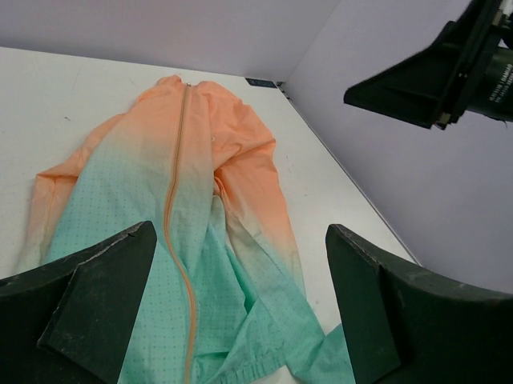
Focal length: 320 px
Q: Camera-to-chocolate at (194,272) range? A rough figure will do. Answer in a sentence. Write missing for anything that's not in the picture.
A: missing
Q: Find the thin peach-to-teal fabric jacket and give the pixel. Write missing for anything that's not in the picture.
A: (232,168)
